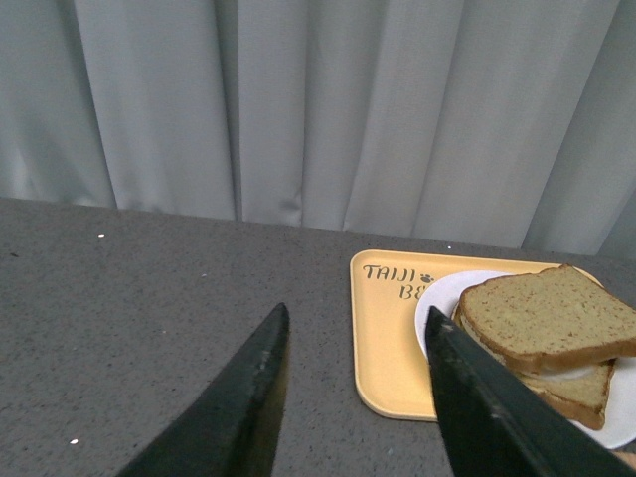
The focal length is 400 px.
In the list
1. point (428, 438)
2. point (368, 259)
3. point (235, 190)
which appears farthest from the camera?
point (235, 190)

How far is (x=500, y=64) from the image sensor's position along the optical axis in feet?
1.386

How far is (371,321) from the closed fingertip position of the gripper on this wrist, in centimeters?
33.0

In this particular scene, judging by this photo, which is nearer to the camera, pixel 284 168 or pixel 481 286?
pixel 481 286

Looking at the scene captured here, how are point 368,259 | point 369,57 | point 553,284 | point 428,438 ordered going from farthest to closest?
point 368,259
point 369,57
point 553,284
point 428,438

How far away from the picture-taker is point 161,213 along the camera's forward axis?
1.887 ft

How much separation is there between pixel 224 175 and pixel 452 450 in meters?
0.491

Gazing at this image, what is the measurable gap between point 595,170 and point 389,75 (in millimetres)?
294

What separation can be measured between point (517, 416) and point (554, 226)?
575mm

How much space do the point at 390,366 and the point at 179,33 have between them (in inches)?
16.15

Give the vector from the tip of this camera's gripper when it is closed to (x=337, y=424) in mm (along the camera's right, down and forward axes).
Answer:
(6, 130, 223)

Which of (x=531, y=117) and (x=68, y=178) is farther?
(x=68, y=178)

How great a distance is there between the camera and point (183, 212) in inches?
22.48

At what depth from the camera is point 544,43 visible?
406 millimetres

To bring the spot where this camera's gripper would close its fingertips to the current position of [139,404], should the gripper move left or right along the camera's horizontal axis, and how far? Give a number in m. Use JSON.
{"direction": "left", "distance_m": 0.158}

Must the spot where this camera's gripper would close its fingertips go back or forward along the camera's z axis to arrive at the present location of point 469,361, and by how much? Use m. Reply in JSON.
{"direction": "back", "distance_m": 0.026}

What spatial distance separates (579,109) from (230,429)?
55.1 centimetres

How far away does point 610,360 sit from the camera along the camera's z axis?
0.348m

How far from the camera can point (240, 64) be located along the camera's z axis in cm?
42.7

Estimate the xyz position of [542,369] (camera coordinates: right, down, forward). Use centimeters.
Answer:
(18.7, 10.4, 32.7)

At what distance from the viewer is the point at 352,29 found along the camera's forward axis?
1.380 ft

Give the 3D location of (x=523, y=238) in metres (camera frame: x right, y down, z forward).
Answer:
(0.292, -0.008, 0.559)

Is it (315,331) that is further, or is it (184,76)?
(184,76)

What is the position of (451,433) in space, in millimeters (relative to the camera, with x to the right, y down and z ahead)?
(28, 39, 81)

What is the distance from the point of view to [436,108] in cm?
44.9

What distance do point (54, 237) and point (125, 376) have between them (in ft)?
0.873

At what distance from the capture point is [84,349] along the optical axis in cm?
36.9
